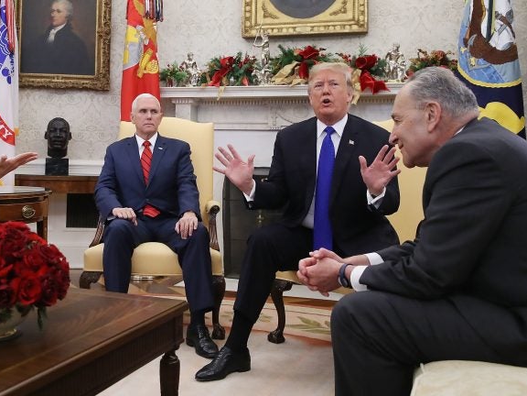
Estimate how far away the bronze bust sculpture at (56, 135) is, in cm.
510.9
